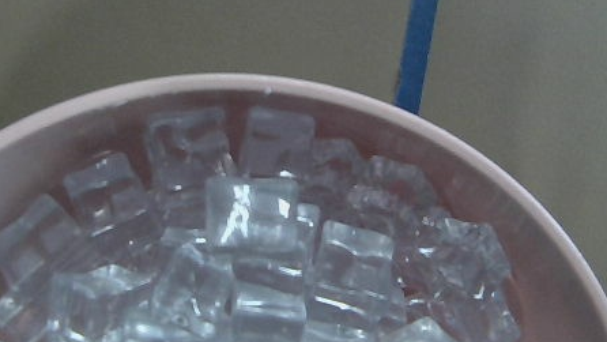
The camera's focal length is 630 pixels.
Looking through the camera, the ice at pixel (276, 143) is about 7.1 inches away.
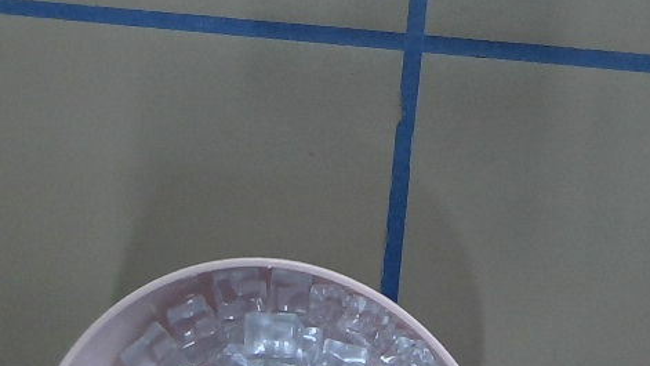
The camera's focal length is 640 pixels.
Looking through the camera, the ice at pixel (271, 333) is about 11.4 inches away.
